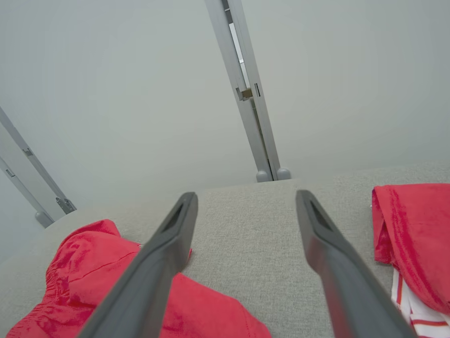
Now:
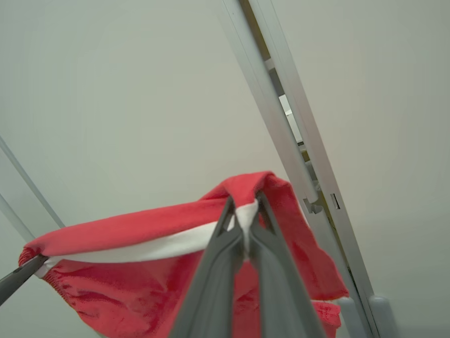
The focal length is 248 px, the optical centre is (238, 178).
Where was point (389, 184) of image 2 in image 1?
[292, 75]
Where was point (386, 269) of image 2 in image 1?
[288, 143]
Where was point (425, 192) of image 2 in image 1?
[312, 82]
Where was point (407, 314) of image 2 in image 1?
[300, 179]
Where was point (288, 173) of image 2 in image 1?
[228, 71]
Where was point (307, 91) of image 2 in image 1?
out of view
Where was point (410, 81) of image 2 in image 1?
out of view
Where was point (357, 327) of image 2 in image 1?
hidden
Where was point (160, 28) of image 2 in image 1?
out of view
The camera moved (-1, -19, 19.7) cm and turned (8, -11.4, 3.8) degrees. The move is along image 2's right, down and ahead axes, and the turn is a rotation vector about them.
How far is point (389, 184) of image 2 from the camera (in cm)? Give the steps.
Same point in image 1: (292, 75)
Lens distortion: small
Corrected for the turn = (292, 75) rotated by (-8, 11.4, -3.8) degrees = (337, 104)
Parallax in y = 104 - 184 = -80 px
Pixels from centre = 104 - 178 = -74 px
Depth = (focal length * move down - pixels from centre * move ahead) / parallax = (248 * (-19) - (-74) * 19.7) / (-80) = (-4712 - (-1457.8)) / (-80) = -3254.2 / (-80) = 40.7 cm
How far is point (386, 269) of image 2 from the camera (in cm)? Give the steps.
Same point in image 1: (288, 143)
Lens distortion: small
Corrected for the turn = (288, 143) rotated by (-8, 11.4, -3.8) degrees = (340, 172)
Parallax in y = 172 - 269 = -97 px
Pixels from centre = 172 - 178 = -6 px
Depth = (focal length * move down - pixels from centre * move ahead) / parallax = (248 * (-19) - (-6) * 19.7) / (-97) = (-4712 - (-118.2)) / (-97) = -4593.8 / (-97) = 47.4 cm
